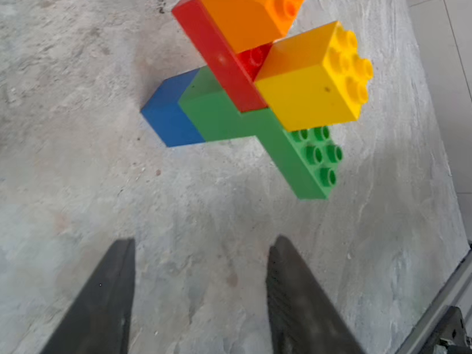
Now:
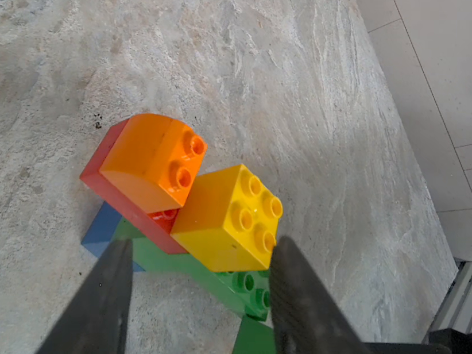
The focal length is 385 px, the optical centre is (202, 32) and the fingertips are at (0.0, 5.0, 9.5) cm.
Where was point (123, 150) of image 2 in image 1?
out of view
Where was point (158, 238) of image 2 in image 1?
[238, 89]
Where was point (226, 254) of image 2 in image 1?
[313, 103]
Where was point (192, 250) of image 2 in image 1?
[272, 103]
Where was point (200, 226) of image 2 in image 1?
[293, 67]
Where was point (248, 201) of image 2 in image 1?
[344, 52]
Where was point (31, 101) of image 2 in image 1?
out of view
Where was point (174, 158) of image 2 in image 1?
out of view
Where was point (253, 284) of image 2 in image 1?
[321, 159]
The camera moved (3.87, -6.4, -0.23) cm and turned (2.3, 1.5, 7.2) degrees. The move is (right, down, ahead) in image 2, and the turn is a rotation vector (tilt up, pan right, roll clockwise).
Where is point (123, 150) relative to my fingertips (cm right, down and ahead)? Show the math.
Match in image 1: out of view, so can't triangulate
Depth: about 17.7 cm
Right of the camera: about -3.6 cm
Down from the camera: about 5.1 cm
Offset = (right, down, depth) - fingertips = (-3.6, 5.1, 17.7) - (0.0, 5.0, 9.5) = (-3.6, 0.1, 8.2) cm
Between the fingers? no
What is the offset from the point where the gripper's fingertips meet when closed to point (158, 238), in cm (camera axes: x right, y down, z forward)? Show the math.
Match in image 1: (238, 89)
Lens distortion: small, but non-square pixels can throw off triangulation
Depth: about 19.3 cm
Right of the camera: about -2.1 cm
Down from the camera: about 9.6 cm
Offset = (right, down, depth) - fingertips = (-2.1, 9.6, 19.3) - (0.0, 5.0, 9.5) = (-2.1, 4.6, 9.8) cm
Between the fingers? no
